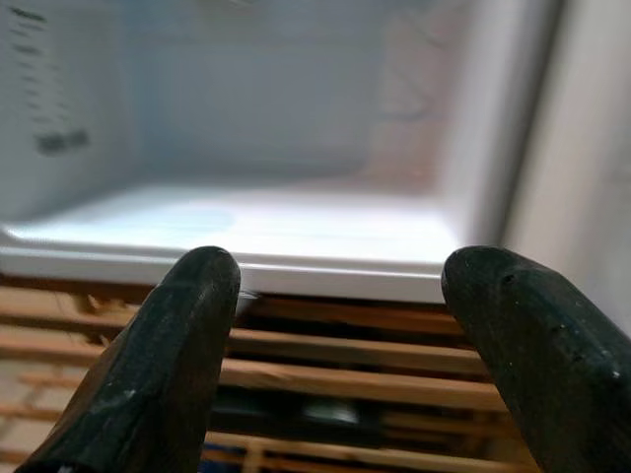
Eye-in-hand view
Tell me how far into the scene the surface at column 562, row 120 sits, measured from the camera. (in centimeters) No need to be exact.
Somewhere near 23 cm.
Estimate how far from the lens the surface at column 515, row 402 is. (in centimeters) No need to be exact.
I'd estimate 8 cm.
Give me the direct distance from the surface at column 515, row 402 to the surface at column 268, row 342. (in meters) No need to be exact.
It comes to 0.22 m.
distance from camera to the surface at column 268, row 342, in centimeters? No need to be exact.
It's about 27 cm away.
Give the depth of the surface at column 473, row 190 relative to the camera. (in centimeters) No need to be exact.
Estimated at 35 cm.
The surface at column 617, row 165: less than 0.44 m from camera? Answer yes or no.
Yes
